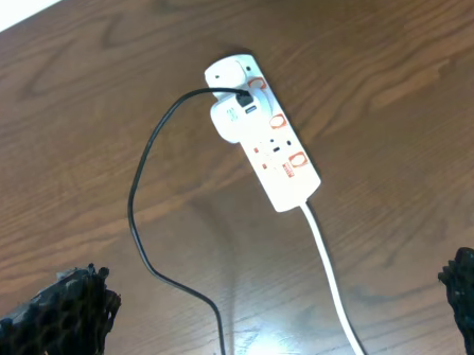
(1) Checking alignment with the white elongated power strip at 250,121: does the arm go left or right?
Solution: left
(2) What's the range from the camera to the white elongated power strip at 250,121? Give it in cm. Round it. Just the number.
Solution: 39
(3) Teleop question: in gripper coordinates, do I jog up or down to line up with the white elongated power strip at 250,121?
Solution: down
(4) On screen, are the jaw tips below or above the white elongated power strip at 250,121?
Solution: below
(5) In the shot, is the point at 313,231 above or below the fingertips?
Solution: above
